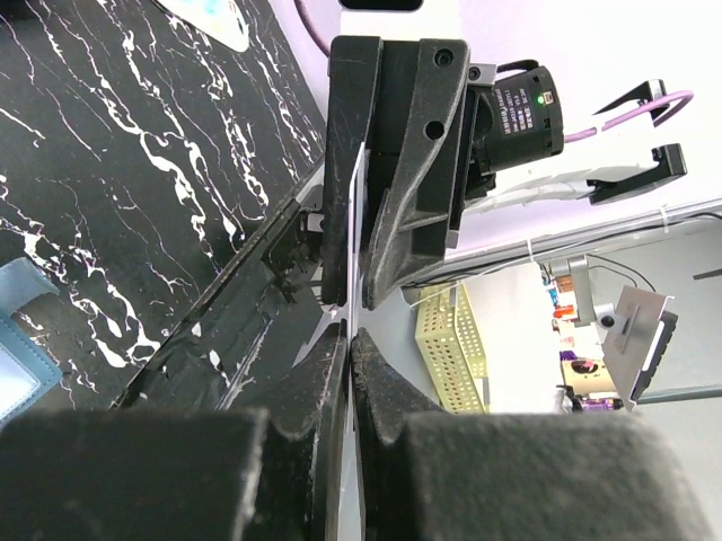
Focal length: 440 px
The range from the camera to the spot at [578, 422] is 0.033 meters.
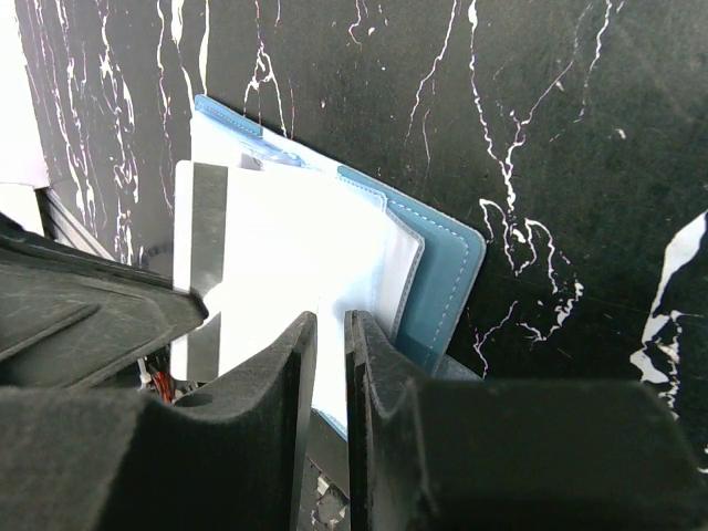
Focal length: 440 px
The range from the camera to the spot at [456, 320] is 0.125 meters.
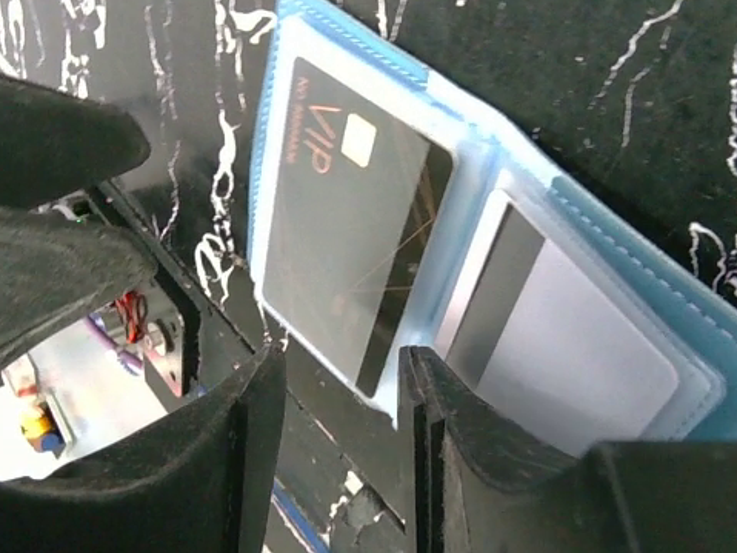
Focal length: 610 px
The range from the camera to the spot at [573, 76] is 0.116 meters.
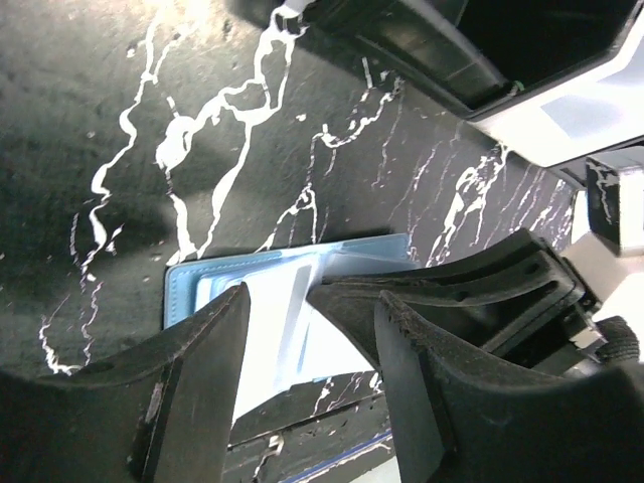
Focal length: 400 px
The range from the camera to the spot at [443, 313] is 0.189 meters.
